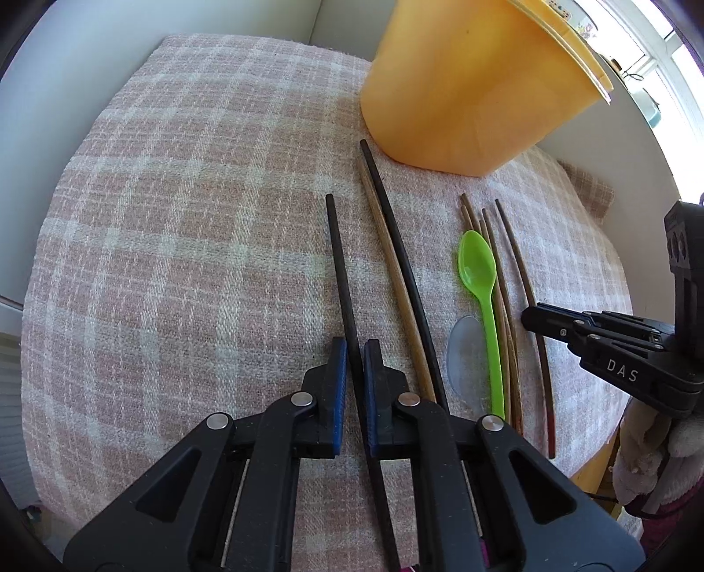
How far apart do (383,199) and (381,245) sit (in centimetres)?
2.8

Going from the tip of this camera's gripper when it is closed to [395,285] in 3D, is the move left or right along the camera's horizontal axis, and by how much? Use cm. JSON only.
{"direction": "right", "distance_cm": 2.3}

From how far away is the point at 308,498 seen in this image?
0.095m

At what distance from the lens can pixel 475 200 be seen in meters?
0.188

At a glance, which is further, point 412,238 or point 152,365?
point 412,238

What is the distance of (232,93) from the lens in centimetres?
14.8

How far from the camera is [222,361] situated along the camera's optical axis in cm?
10.5

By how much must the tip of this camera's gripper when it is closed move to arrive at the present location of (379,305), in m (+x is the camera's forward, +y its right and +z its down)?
(0.006, 0.014, -0.021)

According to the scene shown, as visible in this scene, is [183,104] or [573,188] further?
[573,188]

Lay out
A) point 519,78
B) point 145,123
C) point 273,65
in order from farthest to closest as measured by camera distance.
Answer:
point 273,65 > point 145,123 > point 519,78

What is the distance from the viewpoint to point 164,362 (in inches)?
3.75

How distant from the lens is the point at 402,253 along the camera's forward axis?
0.145 metres

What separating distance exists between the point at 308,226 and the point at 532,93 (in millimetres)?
143

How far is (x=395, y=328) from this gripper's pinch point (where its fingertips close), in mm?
25

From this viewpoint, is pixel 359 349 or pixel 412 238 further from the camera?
pixel 412 238

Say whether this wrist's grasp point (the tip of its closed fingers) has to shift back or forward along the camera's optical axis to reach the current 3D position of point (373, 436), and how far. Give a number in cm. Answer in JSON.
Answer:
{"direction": "back", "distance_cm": 6.5}

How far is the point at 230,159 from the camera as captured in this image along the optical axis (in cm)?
13.4

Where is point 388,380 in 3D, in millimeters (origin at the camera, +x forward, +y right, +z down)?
(90, 12, 36)

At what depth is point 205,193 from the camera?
0.124 m

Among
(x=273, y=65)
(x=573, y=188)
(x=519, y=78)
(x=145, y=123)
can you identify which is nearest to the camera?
(x=519, y=78)

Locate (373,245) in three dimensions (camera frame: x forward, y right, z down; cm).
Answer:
(14.6, 1.1, -1.7)

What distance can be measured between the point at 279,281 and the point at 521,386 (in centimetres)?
17.2

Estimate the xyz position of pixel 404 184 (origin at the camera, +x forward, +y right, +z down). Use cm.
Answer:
(16.7, 3.3, -6.1)

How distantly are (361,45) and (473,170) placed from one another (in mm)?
238

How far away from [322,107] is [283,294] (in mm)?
137

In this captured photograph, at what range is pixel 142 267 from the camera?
0.104m
